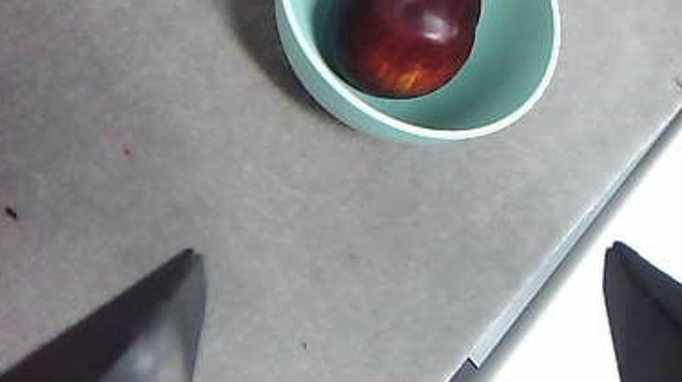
1. Tell me the sideways distance I'd have to cover to line up with the teal bowl at column 512, row 98. (in cm) Use a full sentence.
To line the gripper up with the teal bowl at column 512, row 98, it needs to move 4.2 centimetres to the right.
2. Along the line the hand is pointing, how far ahead of the fingertips does the teal bowl at column 512, row 98 lie (cm)? Use a full sentence.
Along the tool axis, the teal bowl at column 512, row 98 sits beyond the tool tip by 20.4 centimetres.
